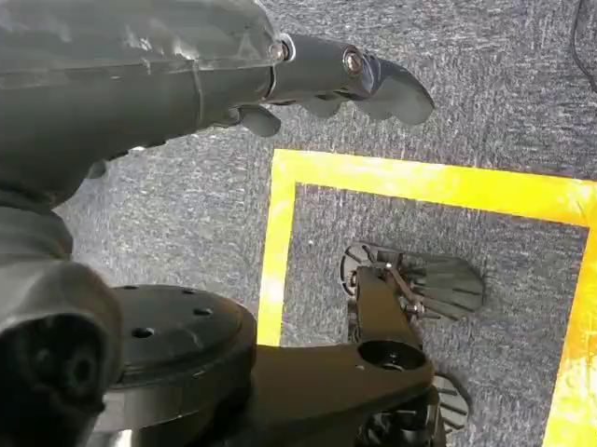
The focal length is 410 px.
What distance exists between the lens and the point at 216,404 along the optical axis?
0.597 ft

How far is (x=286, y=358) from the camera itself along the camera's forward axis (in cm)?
25.2

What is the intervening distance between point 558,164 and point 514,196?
0.065 m

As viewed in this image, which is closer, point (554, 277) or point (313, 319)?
point (554, 277)

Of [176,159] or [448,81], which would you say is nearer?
[448,81]

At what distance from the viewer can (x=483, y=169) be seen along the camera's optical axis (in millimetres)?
548

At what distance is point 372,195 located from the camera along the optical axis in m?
0.653

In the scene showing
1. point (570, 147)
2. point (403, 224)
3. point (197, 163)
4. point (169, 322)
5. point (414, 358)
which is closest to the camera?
point (169, 322)

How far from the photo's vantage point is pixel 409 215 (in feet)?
2.022

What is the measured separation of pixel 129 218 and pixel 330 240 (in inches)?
24.13

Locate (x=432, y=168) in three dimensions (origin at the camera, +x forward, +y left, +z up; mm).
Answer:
(591, -199, 83)

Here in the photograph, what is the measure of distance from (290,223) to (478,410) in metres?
0.432

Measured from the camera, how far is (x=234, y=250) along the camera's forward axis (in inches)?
33.68

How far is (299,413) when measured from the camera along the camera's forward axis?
192 mm

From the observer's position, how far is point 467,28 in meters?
0.550

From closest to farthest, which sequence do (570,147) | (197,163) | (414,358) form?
(414,358)
(570,147)
(197,163)

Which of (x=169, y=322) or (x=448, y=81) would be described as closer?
(x=169, y=322)

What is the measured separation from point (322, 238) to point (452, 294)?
246mm

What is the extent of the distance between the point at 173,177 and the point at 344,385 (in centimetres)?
81.9

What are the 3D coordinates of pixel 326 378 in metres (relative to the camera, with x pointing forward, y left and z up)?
(0.230, -0.016, -0.089)

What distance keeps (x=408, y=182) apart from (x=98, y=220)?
90.2cm

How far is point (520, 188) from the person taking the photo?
0.522m

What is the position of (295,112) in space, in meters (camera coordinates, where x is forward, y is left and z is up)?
(0.734, 0.005, 0.201)
